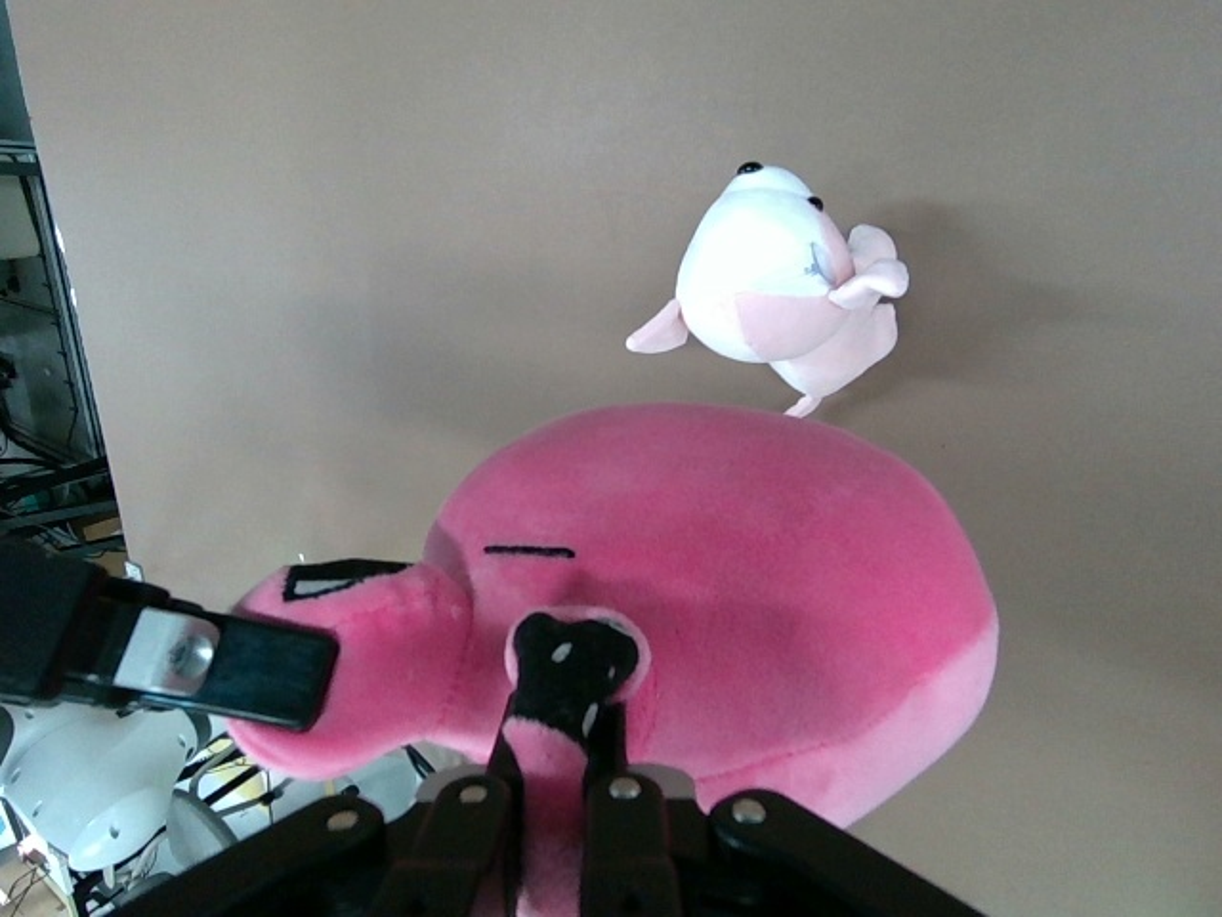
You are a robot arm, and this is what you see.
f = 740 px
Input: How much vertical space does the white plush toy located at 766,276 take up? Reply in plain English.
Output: Its top is 17.1 cm up.
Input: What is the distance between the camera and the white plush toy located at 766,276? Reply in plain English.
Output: The camera is 40.4 cm from the white plush toy located at 766,276.
